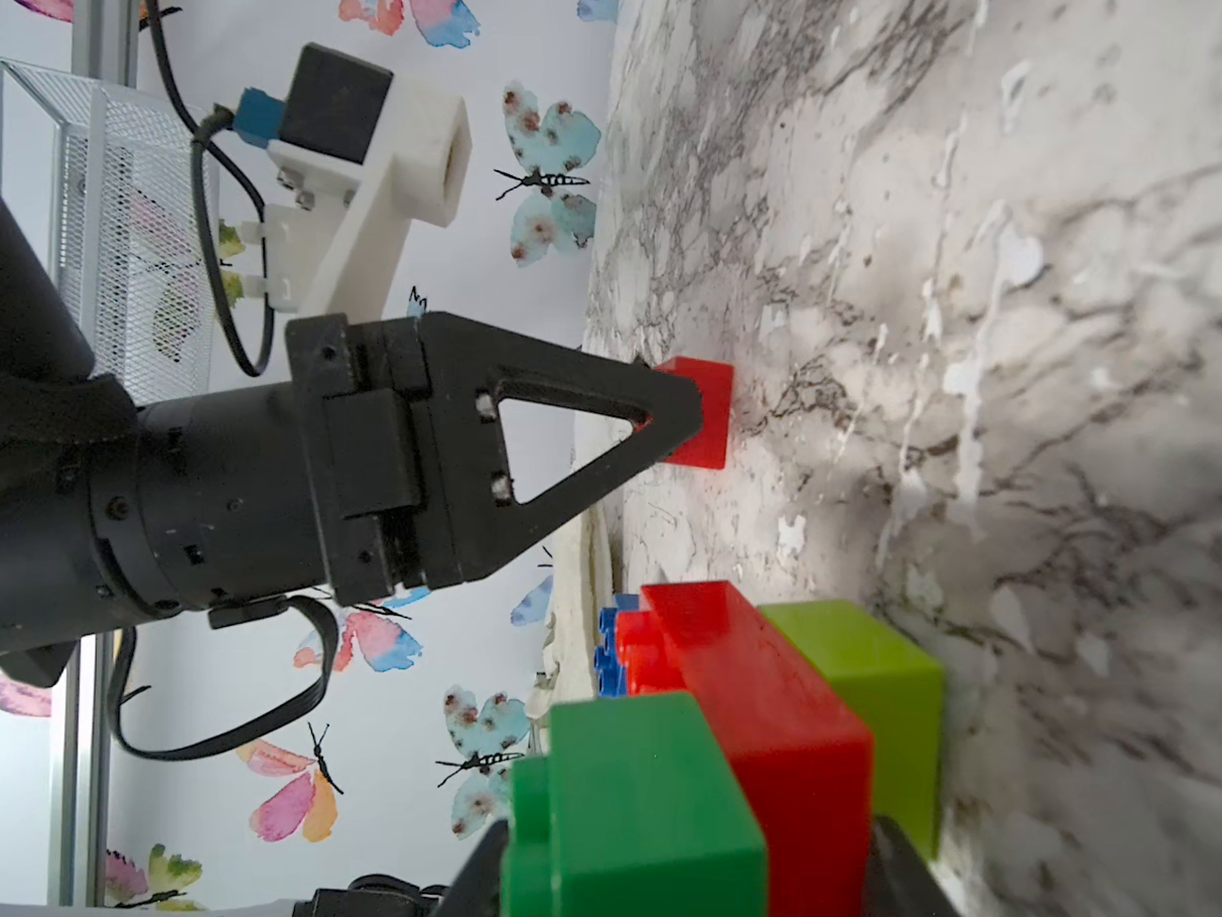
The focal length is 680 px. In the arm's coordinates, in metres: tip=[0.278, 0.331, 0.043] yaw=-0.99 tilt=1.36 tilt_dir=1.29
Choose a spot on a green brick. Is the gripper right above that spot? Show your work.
Green brick: at (634, 861)
Going straight down, the gripper lands at: (924, 856)
Gap right in the image ≈ 0.037 m (measured in the arm's xy plane; from this camera angle, the point appears left of the landing spot)
Gap up in the image ≈ 0.005 m
Image right, in the arm's axes = (cos(yaw), sin(yaw)) = (cos(-0.99), sin(-0.99)) = (0.549, -0.836)
Image up, in the arm's axes = (-sin(yaw), cos(yaw)) = (0.836, 0.549)
Move = gap right × image right + gap up × image up = 0.037 × (0.549, -0.836) + 0.005 × (0.836, 0.549) = (0.024, -0.028) m
Target = tip + move = (0.278, 0.331) + (0.024, -0.028) = (0.302, 0.303) m
Distance to move = √(0.024² + (-0.028)²) = 0.037 m
Lined up (within 0.02 m)? 0.037 ≥ 0.02, so no
